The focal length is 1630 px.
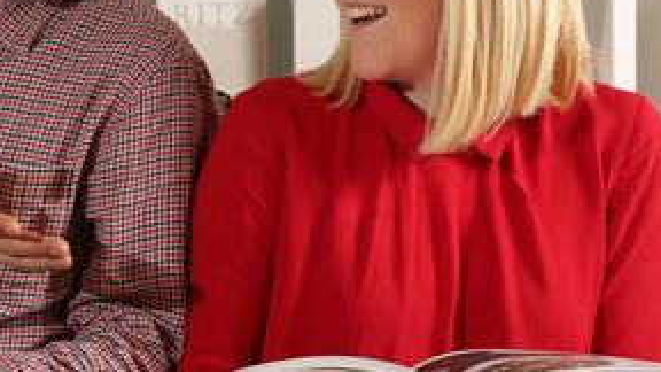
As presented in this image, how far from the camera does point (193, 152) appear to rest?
62.3 inches

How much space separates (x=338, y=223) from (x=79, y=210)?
26cm

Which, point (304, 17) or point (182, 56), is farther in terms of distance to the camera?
point (304, 17)

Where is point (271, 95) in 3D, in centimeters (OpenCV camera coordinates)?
(-6, -9, 157)

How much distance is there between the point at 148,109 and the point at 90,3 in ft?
0.50

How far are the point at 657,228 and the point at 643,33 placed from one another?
3.63 feet

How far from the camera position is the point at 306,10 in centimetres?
217

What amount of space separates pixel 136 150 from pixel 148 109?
44 mm

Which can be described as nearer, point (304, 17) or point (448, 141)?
point (448, 141)

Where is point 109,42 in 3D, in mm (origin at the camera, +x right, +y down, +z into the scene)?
(-219, -142, 1600)

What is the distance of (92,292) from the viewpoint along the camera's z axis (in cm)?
155

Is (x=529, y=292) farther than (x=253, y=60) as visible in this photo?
No

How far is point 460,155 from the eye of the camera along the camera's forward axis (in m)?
1.55

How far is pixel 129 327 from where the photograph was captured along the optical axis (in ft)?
4.99

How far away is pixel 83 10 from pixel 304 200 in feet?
1.03

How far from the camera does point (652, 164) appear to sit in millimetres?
1554

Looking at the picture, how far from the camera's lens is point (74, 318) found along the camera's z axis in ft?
5.13

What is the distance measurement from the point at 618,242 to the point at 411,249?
19 centimetres

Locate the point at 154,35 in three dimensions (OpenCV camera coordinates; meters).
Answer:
(-0.17, -0.15, 1.61)

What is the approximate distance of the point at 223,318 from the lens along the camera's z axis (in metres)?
1.50

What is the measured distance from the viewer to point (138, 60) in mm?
1583
